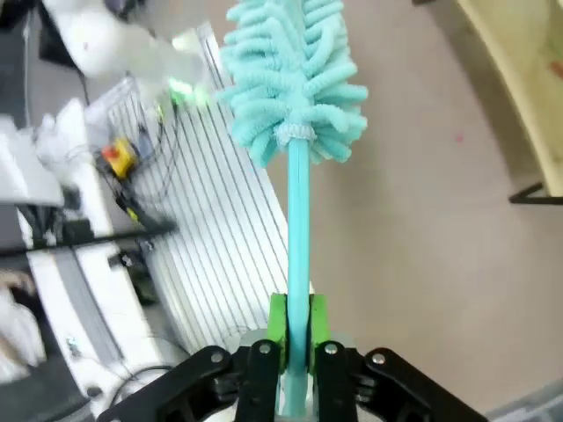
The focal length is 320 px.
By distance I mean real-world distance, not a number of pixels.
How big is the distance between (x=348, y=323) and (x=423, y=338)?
0.141 metres

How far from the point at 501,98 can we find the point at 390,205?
0.266 meters

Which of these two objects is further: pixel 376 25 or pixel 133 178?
pixel 133 178

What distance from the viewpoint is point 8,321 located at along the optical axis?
0.994m

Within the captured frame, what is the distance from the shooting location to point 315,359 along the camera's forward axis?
10.3 cm

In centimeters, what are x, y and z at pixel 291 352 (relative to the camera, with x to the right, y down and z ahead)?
(0.7, 5.5, 12.6)

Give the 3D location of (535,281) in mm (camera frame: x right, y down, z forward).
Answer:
(430, 101, 398)

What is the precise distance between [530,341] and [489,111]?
1.308 ft

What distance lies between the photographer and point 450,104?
0.440m

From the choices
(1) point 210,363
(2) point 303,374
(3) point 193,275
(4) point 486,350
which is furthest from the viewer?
(3) point 193,275

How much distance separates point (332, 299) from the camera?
570mm

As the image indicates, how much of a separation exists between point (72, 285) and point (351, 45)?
41.00 inches

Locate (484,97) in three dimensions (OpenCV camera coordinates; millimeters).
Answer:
(336, -197, 412)

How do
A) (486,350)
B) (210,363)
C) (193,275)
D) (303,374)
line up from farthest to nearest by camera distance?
(193,275) > (486,350) > (303,374) > (210,363)

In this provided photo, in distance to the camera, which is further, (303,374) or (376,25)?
(376,25)

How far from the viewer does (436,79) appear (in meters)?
0.444

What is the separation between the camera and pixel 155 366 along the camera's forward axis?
0.792 metres

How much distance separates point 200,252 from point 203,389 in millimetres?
738

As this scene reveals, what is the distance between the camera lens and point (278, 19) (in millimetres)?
131

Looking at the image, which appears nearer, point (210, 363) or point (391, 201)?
point (210, 363)

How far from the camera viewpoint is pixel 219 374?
3.56 inches

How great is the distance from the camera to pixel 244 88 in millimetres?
139

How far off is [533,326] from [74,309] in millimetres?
1248
